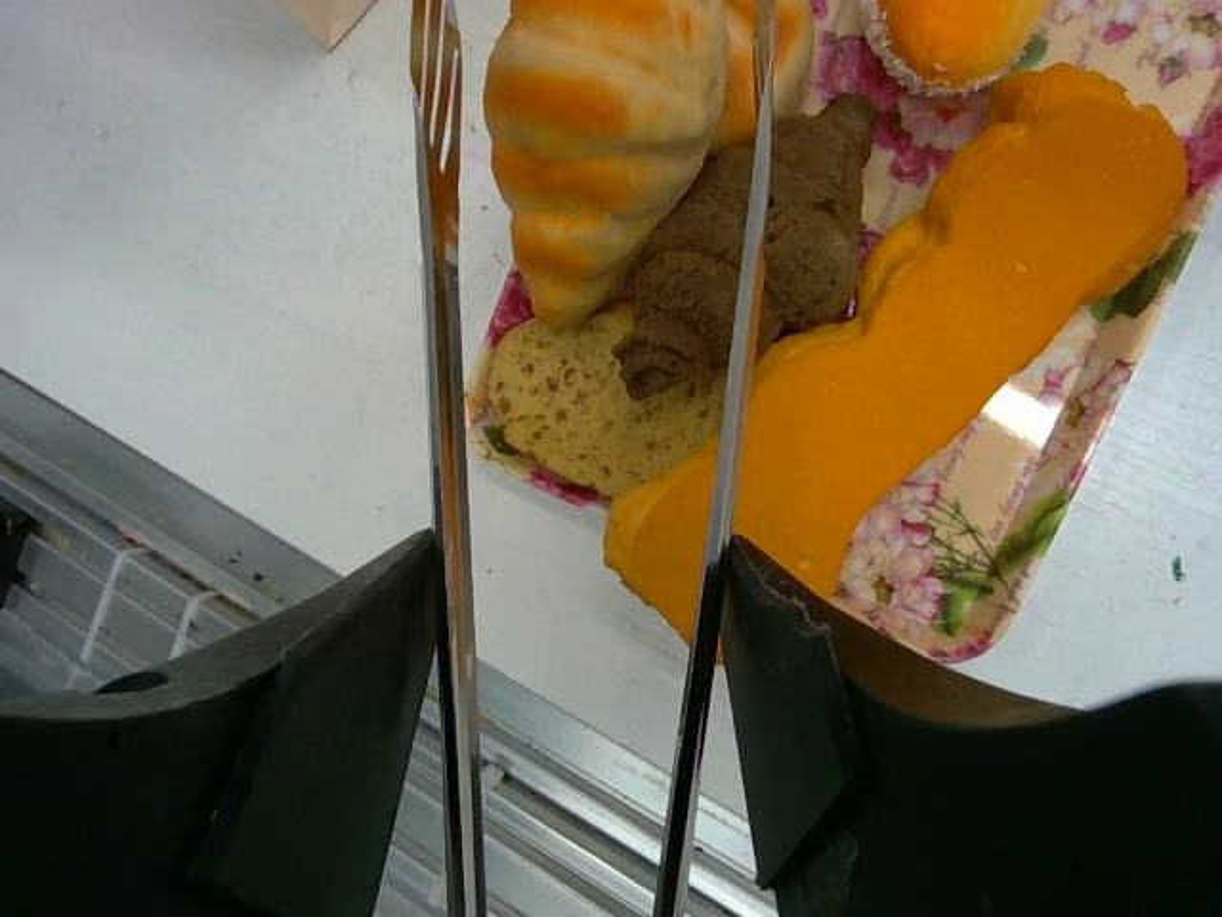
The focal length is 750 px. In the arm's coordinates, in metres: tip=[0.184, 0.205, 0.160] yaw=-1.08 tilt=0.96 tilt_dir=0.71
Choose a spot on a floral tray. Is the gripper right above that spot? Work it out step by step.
Floral tray: pixel (940, 562)
Spot straight below the gripper: (674, 533)
Error right in the picture ≈ 0.084 m
Error up in the picture ≈ -0.011 m
Picture right, in the arm's axes = (cos(yaw), sin(yaw)) = (cos(-1.08), sin(-1.08)) = (0.471, -0.882)
Picture up, in the arm's axes = (-sin(yaw), cos(yaw)) = (0.882, 0.471)
Move = error right × picture right + error up × picture up = 0.084 × (0.471, -0.882) + (-0.011) × (0.882, 0.471) = (0.030, -0.079) m
Target = tip + move = (0.184, 0.205) + (0.030, -0.079) = (0.214, 0.126) m
Length of the move = √(0.030² + (-0.079)²) = 0.085 m
Lined up (within 0.02 m)? 0.085 ≥ 0.02, so no
